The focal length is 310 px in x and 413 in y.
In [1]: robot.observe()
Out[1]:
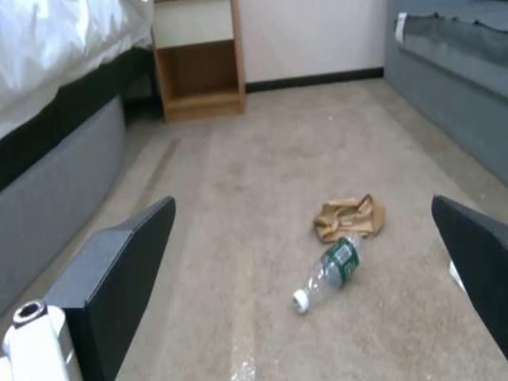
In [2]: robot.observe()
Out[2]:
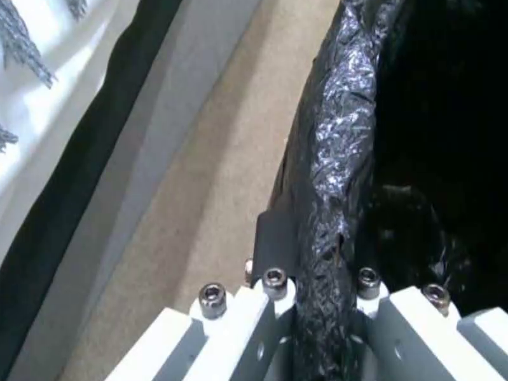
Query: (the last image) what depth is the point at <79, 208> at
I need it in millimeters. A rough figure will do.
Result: 350
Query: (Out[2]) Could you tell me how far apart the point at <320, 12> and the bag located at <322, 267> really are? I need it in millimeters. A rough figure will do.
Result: 687
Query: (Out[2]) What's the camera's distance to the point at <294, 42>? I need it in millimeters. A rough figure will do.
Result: 668
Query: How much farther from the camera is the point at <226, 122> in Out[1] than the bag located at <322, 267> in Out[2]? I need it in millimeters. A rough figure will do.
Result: 1442
